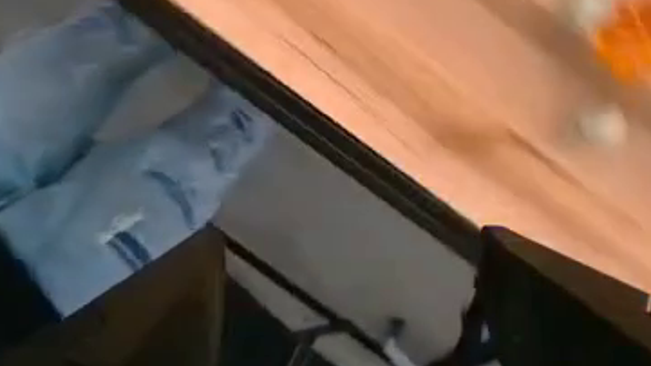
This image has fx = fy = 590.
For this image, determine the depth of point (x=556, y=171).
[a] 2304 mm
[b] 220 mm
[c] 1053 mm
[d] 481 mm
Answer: [b] 220 mm
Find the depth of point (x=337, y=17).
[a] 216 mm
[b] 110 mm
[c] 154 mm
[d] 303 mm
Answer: [a] 216 mm
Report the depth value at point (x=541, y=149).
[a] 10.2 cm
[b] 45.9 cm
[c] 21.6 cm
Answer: [c] 21.6 cm
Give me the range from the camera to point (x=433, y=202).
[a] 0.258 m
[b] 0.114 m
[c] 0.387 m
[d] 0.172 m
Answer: [a] 0.258 m
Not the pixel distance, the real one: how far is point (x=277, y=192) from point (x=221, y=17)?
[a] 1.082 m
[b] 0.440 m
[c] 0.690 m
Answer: [a] 1.082 m
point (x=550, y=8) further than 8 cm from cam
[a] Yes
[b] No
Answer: [a] Yes
